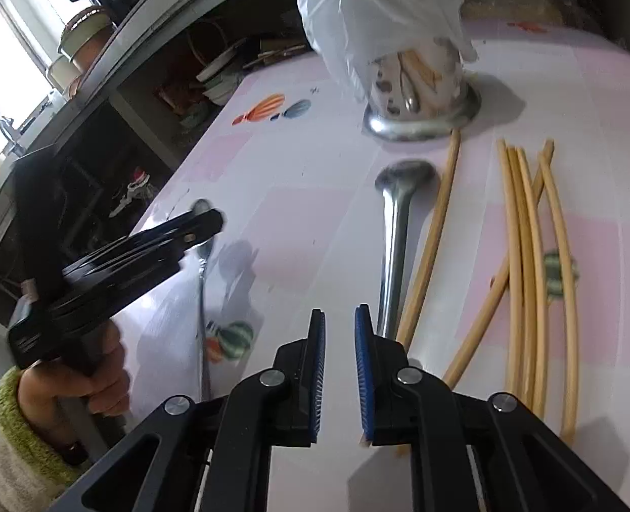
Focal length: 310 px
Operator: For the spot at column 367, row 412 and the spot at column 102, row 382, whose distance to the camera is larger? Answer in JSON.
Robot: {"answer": "spot at column 102, row 382"}
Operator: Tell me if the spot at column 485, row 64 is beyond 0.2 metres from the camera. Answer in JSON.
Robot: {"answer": true}
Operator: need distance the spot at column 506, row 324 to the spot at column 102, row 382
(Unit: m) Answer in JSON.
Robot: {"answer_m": 0.253}
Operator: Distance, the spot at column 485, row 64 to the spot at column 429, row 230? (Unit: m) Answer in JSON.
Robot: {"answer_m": 0.241}
